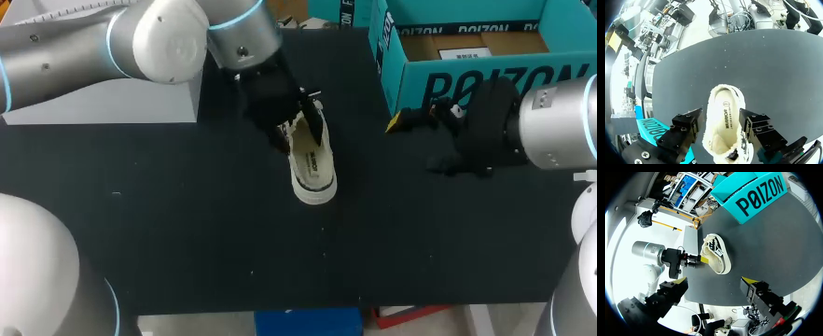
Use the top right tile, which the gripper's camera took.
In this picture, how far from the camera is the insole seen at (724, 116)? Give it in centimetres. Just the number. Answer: 18
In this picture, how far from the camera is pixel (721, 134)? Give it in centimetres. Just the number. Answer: 17
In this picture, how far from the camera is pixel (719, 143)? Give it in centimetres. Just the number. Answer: 14
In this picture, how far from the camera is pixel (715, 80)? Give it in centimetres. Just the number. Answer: 23
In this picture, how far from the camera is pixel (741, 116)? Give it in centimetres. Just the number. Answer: 10
